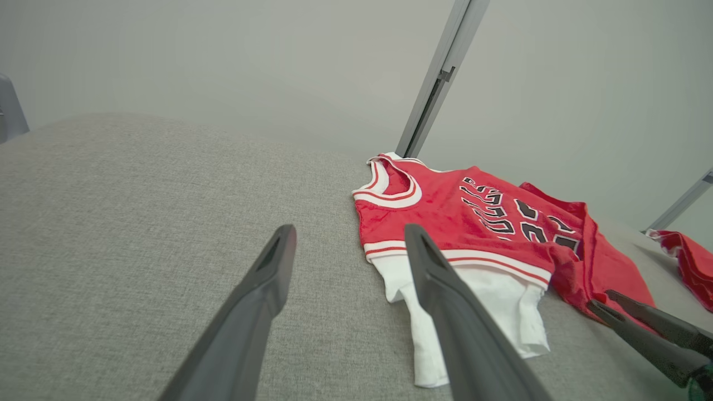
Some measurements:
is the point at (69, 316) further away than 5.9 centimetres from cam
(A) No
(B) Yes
B

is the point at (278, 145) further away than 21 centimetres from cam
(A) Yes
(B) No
A

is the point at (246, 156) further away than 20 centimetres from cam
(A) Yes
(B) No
A

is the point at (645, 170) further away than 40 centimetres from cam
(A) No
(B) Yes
B

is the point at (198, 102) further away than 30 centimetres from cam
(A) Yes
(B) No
A

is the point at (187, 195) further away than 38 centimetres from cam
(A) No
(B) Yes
A

